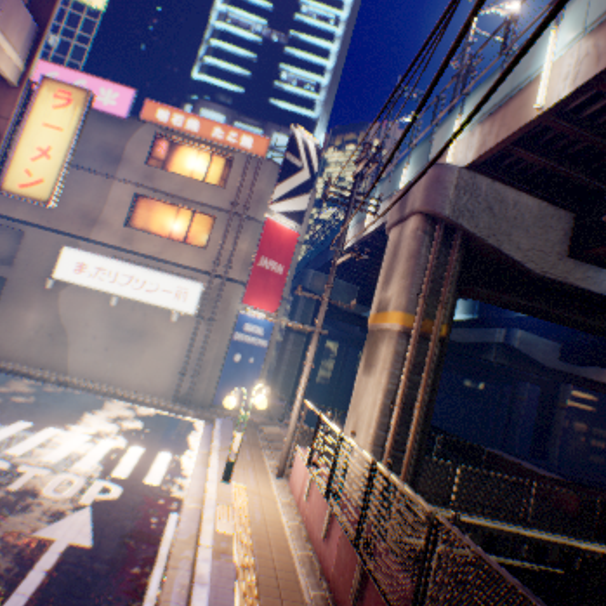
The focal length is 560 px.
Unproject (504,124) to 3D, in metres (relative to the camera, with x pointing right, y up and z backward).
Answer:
(4.79, 4.26, -12.51)

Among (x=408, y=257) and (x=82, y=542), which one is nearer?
(x=82, y=542)

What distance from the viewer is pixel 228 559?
9.37m

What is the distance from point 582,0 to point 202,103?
48401 millimetres

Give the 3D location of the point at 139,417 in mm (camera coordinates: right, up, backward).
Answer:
(-5654, -3904, -20477)

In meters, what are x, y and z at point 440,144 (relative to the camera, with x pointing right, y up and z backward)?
(4.45, 5.13, -17.20)

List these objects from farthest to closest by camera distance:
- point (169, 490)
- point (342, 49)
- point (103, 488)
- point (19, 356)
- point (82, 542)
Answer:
point (342, 49) > point (19, 356) > point (169, 490) > point (103, 488) > point (82, 542)

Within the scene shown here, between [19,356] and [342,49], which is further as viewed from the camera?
[342,49]

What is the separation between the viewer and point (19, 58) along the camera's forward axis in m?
14.6

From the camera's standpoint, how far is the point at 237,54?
5450cm

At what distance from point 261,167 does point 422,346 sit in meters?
14.5

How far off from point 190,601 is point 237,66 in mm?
54459

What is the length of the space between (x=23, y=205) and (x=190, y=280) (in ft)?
25.6

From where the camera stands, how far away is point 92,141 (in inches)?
990

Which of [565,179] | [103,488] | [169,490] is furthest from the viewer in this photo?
[565,179]

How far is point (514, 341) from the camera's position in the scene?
4208cm

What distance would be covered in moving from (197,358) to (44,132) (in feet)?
41.5

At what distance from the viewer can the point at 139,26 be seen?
53.4 metres

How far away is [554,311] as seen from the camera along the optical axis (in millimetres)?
16187

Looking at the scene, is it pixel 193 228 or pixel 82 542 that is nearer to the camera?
pixel 82 542

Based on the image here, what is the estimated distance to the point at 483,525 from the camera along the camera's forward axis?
17183 mm

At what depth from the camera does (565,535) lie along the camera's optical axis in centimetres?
1732

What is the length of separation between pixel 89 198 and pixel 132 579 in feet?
65.4
